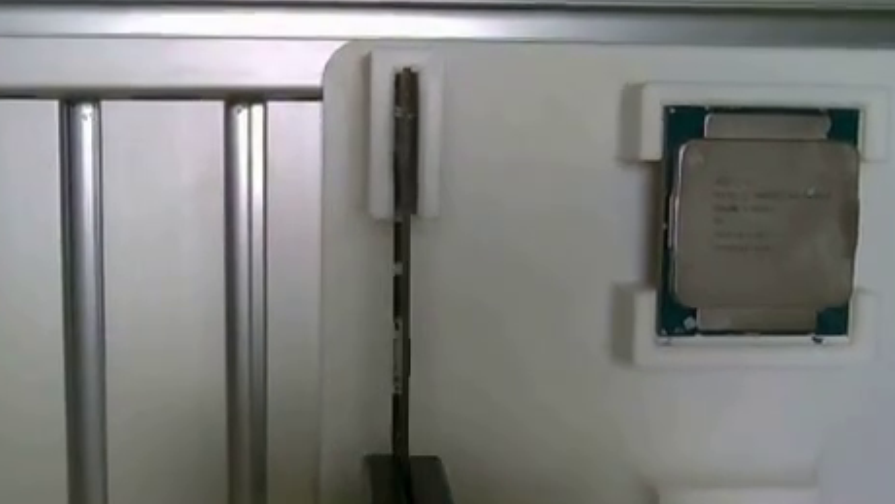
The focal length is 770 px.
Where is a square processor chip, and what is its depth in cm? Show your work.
Position in the image: (761, 181)
Edge pixels: (756, 334), (762, 110)
Size in the image = sqrt((762 - 756)^2 + (334 - 110)^2) = 224 px
True size: about 5.0 cm
Distance = focal length * true size / size in the image = 770 * 5.0 / 224 = 17.2 cm
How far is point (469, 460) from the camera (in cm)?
18.3
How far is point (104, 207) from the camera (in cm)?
18.5
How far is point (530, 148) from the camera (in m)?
0.180
